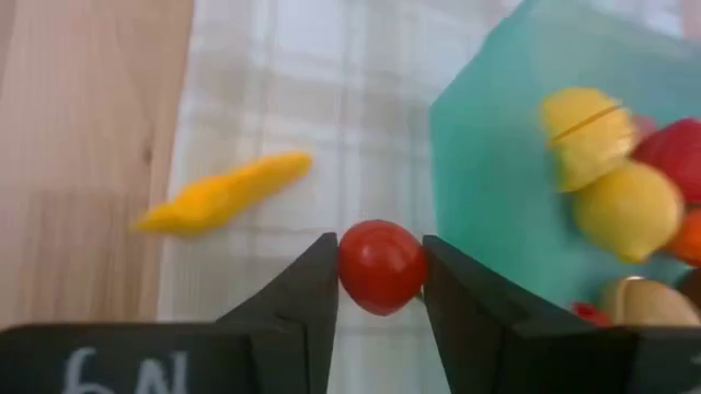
### From the camera's view, would pushing the lemon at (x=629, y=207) on its right side make it slide toward the yellow pepper at (x=222, y=193)?
yes

### Always grabbing the rightmost remaining item in view, which of the lemon or the yellow pepper at (x=222, y=193) gets picked second?
the yellow pepper

